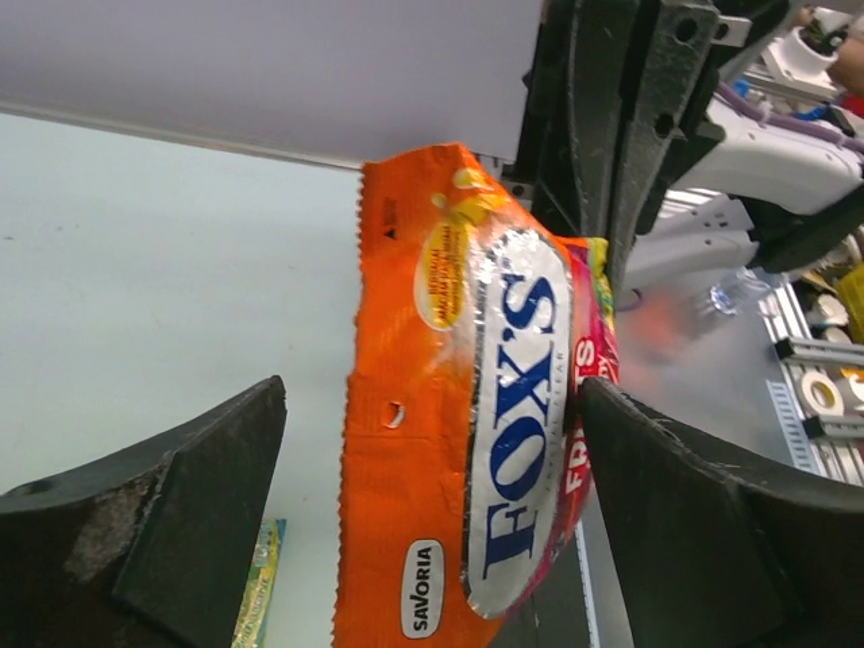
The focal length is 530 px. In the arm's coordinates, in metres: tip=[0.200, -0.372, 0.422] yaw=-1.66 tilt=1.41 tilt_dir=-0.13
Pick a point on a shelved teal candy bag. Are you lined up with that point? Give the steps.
Shelved teal candy bag: at (265, 559)
Spot straight below the gripper: (430, 390)
Error right in the image ≈ -0.053 m
Error up in the image ≈ -0.004 m
Image right, in the arm's axes = (cos(yaw), sin(yaw)) = (cos(-1.66), sin(-1.66)) = (-0.089, -0.996)
Image up, in the arm's axes = (-sin(yaw), cos(yaw)) = (0.996, -0.089)
Move = error right × image right + error up × image up = -0.053 × (-0.089, -0.996) + (-0.004) × (0.996, -0.089) = (0.001, 0.053) m
New position = tip + move = (0.200, -0.372) + (0.001, 0.053) = (0.201, -0.319) m
Distance to move = √(0.001² + 0.053²) = 0.053 m
Lined up (within 0.02 m)? 0.053 ≥ 0.02, so no
